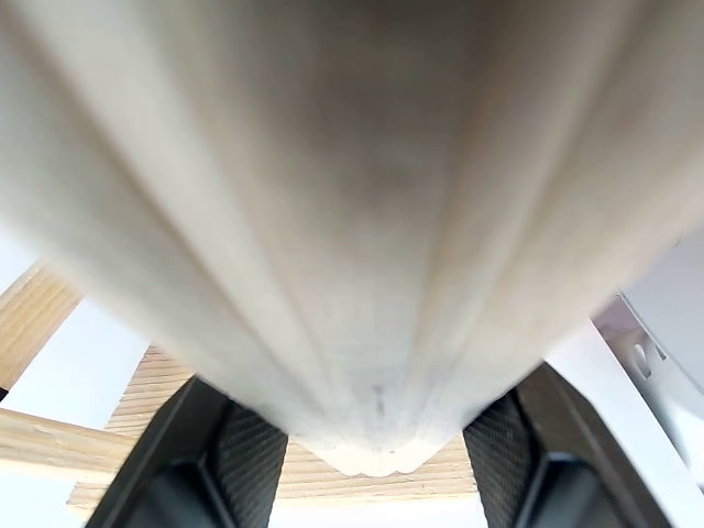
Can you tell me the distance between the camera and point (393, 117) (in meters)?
0.04

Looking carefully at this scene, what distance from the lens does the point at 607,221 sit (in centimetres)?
4.6

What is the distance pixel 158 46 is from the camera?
39 millimetres

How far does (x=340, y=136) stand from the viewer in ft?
0.13

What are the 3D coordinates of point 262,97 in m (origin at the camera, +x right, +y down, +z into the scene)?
(-0.012, -0.022, 0.040)

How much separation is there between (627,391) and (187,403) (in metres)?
0.26

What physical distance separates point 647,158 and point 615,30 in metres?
0.02

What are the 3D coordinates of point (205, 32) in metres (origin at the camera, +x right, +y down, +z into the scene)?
(-0.018, -0.029, 0.038)

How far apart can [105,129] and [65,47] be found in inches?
0.42

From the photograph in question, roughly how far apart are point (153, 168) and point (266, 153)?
1.5cm

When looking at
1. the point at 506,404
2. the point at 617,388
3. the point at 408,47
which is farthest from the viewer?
the point at 617,388

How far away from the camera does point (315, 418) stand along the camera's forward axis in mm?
67

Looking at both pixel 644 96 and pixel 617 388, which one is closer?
pixel 644 96

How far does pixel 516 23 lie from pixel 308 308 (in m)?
0.04

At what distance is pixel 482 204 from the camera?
4.3 centimetres

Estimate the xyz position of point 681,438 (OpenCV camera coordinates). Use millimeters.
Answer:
(190, 91, 195)

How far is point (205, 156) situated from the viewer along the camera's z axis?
4.3cm

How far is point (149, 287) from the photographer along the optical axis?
5.1 centimetres

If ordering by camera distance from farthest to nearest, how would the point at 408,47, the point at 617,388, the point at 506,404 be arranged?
the point at 617,388, the point at 506,404, the point at 408,47

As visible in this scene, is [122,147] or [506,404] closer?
[122,147]

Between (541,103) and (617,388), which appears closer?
(541,103)

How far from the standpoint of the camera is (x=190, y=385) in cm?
6.4
